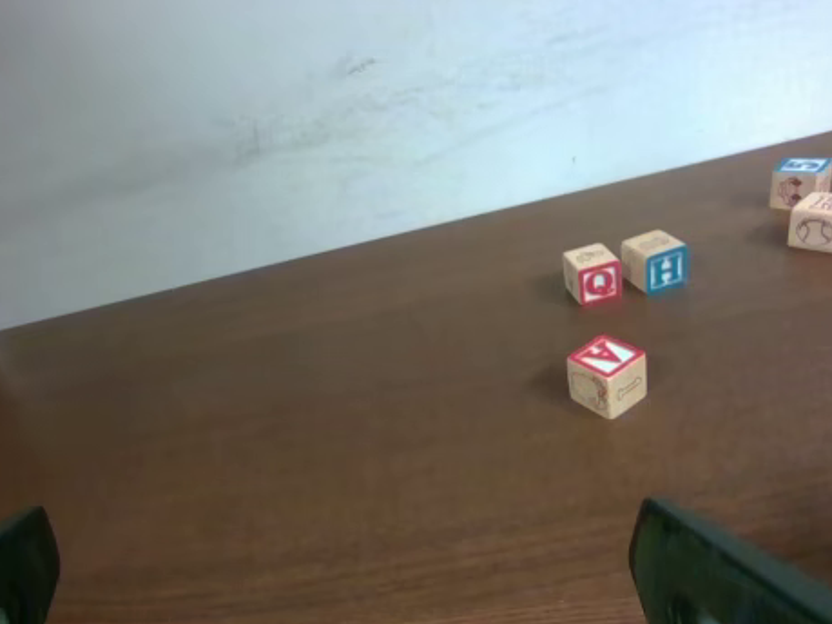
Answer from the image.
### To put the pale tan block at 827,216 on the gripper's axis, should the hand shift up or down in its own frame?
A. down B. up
A

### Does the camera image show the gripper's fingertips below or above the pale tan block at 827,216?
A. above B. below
B

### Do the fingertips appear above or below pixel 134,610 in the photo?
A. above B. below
A

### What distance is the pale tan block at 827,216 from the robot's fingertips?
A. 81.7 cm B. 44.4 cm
B

